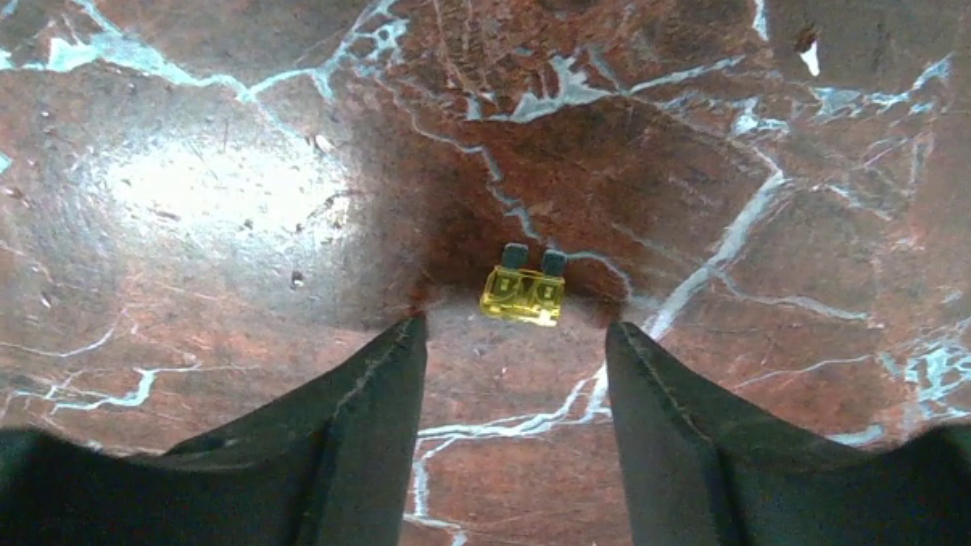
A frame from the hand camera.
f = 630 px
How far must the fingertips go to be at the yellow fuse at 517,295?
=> 12 millimetres
